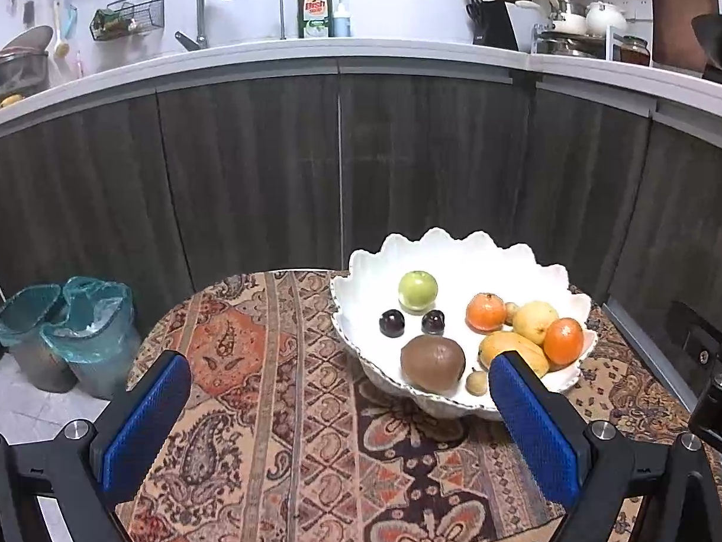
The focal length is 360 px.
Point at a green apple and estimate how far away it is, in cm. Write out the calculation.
Position in the image: (418, 286)
Edges: (418, 270), (418, 313)
Size in pixels = 313 − 270 = 43 px
True size ≈ 5.0 cm
Depth = focal length × true size ÷ size in pixels = 360 × 5.0 ÷ 43 = 41.9 cm
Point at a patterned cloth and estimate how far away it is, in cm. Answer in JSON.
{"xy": [299, 490], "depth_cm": 23.9}
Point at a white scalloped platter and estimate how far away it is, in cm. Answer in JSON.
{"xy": [470, 265], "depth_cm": 46.1}
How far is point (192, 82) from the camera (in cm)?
66.9
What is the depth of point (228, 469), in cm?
25.1
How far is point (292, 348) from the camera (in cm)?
38.6
